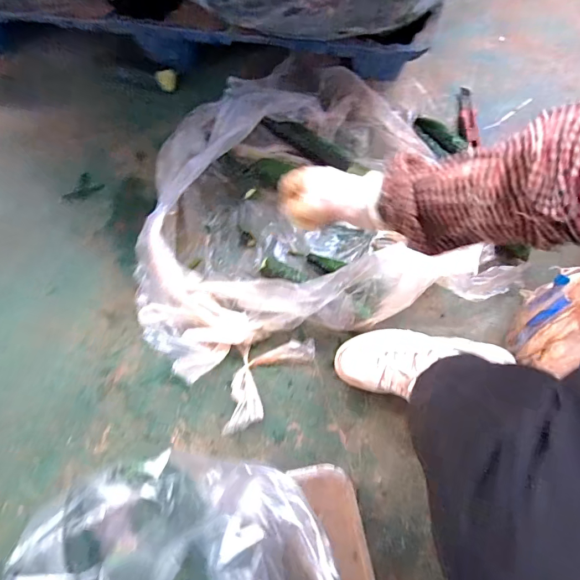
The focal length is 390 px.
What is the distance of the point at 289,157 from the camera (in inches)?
28.64

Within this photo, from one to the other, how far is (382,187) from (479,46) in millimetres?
692

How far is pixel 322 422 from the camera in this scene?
0.610m

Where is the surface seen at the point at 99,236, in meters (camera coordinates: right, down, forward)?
(-0.344, -0.096, 0.709)

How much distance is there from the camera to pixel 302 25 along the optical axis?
1.952 ft

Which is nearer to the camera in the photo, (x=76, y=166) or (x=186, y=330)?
(x=186, y=330)

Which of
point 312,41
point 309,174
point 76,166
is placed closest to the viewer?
point 309,174

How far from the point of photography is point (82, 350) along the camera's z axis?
2.149 ft

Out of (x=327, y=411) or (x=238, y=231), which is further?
(x=238, y=231)

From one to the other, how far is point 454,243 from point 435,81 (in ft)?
1.798

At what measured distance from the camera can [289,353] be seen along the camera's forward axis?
62.0cm

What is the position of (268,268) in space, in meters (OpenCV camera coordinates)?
(-0.037, -0.036, 0.658)

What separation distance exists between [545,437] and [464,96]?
0.797 m

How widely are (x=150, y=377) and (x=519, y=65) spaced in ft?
3.116

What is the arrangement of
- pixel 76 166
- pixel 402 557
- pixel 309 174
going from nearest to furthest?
1. pixel 309 174
2. pixel 402 557
3. pixel 76 166

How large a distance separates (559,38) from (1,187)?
3.883ft

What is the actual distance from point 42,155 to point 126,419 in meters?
0.545

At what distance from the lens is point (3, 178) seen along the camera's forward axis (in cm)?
75.7

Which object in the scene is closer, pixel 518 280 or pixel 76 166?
pixel 518 280

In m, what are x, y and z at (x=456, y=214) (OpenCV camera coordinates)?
(0.157, -0.071, 0.370)

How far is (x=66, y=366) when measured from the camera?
64.8cm

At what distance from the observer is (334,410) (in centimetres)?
61.3

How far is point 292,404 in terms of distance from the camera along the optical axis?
24.38 inches
